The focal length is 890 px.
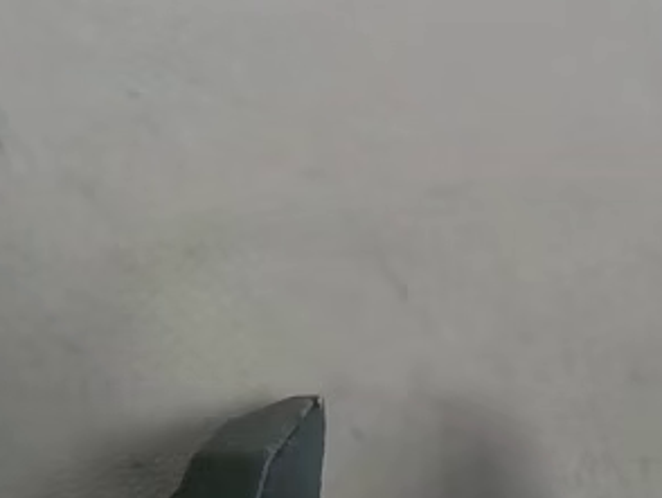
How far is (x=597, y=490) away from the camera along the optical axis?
124mm

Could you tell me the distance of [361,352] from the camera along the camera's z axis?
0.391 ft

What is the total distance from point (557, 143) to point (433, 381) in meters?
0.073

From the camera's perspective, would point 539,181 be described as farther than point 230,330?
Yes

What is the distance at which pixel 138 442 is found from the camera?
0.315 feet

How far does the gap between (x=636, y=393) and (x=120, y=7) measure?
0.333 feet

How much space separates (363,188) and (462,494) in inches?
2.02

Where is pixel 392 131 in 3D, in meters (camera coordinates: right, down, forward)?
(0.011, -0.020, 0.153)

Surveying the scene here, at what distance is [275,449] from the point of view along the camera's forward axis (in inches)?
3.68

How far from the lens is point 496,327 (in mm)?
135

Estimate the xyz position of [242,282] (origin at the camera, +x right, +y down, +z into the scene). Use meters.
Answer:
(-0.011, 0.005, 0.117)

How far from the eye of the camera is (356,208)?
0.137 m

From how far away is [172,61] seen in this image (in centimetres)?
13.8

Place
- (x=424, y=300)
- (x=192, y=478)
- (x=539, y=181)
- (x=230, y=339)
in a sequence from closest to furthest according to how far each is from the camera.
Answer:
(x=192, y=478) → (x=230, y=339) → (x=424, y=300) → (x=539, y=181)

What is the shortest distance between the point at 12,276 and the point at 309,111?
0.059 metres

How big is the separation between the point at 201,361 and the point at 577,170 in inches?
3.79

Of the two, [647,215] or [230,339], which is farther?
[647,215]

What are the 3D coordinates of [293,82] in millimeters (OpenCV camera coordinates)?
(-6, -27, 149)

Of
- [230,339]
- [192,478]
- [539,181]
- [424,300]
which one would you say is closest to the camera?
[192,478]

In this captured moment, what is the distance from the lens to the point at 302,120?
0.143 metres

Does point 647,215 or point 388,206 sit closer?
point 388,206

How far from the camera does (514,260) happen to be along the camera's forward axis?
5.79 inches

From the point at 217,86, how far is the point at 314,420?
0.059 meters
